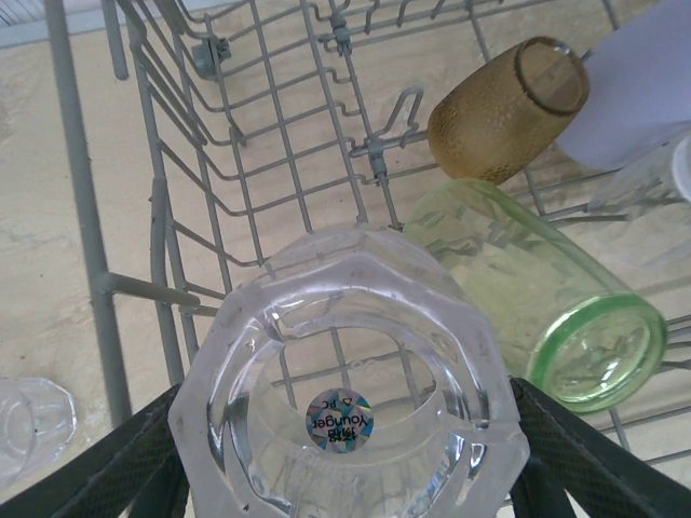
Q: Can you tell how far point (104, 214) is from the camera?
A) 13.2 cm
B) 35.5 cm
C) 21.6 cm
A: B
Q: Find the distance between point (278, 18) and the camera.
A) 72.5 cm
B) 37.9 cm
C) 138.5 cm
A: B
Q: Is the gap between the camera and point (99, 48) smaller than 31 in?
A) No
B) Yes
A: B
